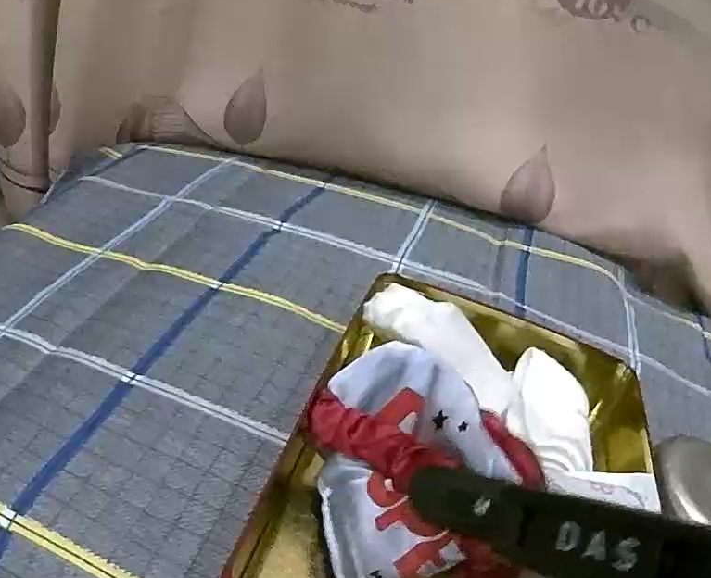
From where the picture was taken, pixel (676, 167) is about 49.4cm away.
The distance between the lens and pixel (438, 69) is 50.1cm.
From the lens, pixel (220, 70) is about 56.2cm away.
